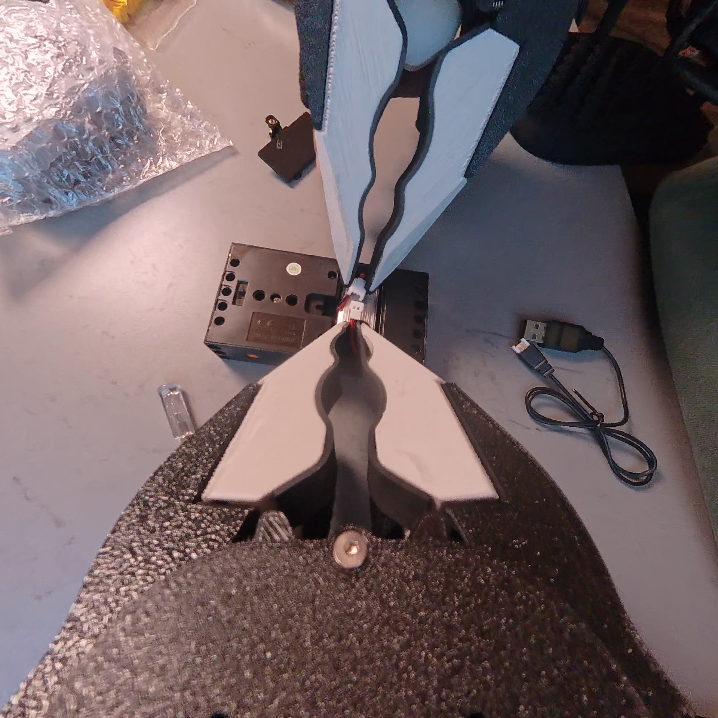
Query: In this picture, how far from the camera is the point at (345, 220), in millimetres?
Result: Somewhere near 131 mm.
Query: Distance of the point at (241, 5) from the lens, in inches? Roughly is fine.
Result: Maybe 10 in.
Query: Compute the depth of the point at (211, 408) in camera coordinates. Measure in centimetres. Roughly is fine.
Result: That's 15 cm.
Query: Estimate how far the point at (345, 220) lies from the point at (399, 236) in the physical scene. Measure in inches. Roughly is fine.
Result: approx 1 in
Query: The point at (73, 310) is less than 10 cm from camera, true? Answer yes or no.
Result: no
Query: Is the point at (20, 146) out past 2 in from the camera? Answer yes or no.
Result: yes
